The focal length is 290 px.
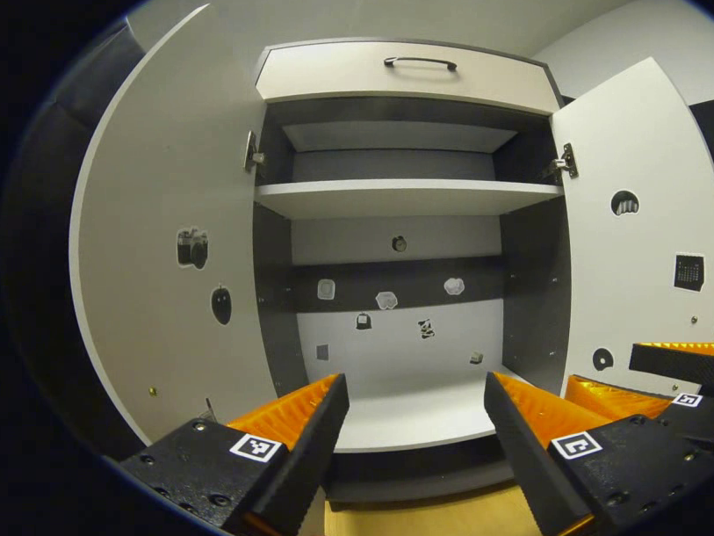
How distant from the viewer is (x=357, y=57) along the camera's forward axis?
326 millimetres

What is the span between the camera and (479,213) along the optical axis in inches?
21.72

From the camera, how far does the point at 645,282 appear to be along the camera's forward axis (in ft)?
0.60

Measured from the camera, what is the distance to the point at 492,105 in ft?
1.07

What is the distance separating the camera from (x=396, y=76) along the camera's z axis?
0.32 metres

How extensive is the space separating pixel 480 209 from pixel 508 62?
34.2 centimetres

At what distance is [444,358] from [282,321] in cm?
38.6

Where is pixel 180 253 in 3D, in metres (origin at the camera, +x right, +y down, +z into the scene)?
(-0.155, -0.012, 0.209)

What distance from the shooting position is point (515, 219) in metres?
0.50

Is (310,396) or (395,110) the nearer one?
(310,396)

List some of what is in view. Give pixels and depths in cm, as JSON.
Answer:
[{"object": "dark handle", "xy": [420, 62], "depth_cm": 32.0}, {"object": "white bottom board", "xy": [415, 417], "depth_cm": 45.3}, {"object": "shoe cabinet", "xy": [402, 198], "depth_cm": 39.5}]

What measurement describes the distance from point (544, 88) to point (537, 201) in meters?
0.25

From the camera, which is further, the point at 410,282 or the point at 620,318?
the point at 410,282

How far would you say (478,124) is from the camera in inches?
15.46

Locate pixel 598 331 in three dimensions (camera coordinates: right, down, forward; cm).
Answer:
(31.9, 10.7, 26.7)

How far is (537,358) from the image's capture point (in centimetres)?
44.1

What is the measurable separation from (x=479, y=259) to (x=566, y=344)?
303 millimetres

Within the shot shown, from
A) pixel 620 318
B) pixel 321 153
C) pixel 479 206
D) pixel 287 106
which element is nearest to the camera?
pixel 620 318
